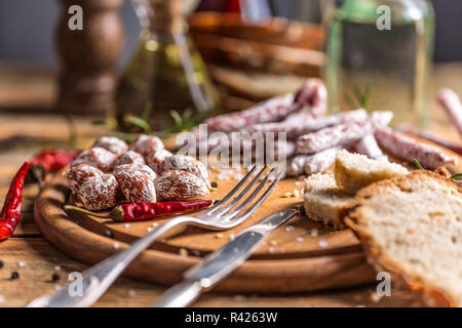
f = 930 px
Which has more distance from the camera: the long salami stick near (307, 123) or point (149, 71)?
point (149, 71)
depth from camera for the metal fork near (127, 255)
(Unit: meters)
0.52
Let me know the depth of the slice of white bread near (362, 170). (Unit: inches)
23
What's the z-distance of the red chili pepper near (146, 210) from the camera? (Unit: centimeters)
59
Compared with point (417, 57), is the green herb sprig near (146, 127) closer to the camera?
Yes
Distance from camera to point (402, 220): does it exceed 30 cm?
Yes
